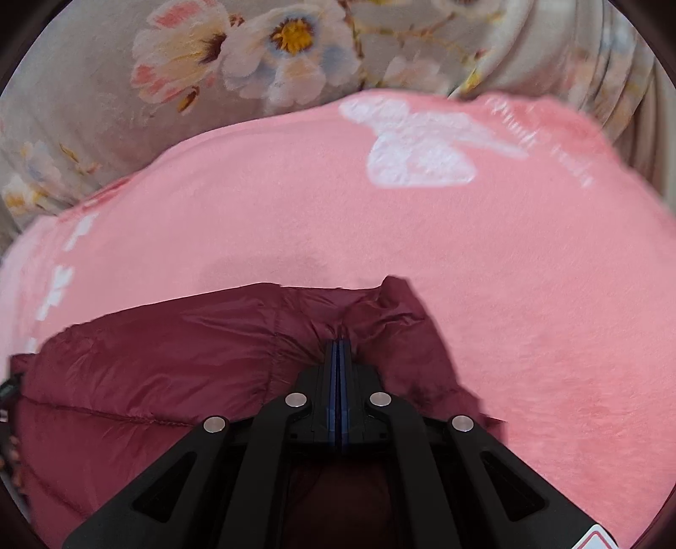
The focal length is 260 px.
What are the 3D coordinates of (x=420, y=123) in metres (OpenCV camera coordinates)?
(0.116, -0.227, 0.311)

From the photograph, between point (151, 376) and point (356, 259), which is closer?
point (151, 376)

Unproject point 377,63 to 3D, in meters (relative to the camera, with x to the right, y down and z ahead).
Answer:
(0.066, -0.374, 0.327)

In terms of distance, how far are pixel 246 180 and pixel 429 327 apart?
0.245m

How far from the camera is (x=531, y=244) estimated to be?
17.0 centimetres

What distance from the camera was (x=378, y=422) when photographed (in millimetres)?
74

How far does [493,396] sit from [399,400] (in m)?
0.081

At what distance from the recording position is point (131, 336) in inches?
5.85

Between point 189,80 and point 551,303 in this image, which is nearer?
point 551,303

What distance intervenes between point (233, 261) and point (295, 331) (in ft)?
0.340

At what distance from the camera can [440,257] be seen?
0.177 meters

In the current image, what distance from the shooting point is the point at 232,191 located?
10.18 inches

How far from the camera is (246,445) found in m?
0.064

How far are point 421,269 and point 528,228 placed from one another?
0.113 m

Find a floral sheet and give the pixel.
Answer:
(105, 139)

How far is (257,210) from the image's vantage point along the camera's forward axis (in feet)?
0.772

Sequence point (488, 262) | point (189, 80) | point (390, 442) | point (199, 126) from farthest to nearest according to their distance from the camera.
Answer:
point (199, 126), point (189, 80), point (488, 262), point (390, 442)

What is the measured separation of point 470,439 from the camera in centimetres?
5.9
